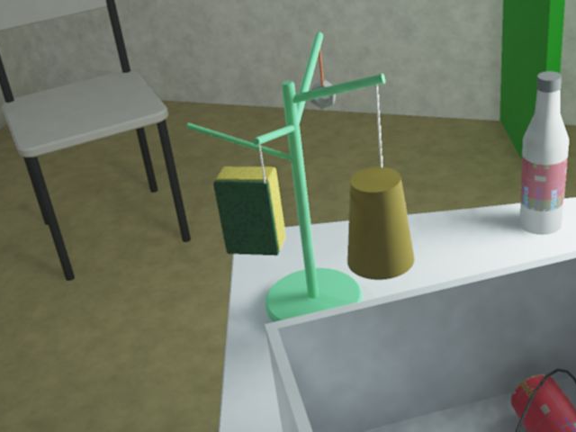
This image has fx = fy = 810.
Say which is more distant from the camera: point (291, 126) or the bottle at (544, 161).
bottle at (544, 161)
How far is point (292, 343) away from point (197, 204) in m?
2.073
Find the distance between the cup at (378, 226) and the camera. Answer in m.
0.920
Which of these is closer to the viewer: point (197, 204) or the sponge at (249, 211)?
sponge at (249, 211)
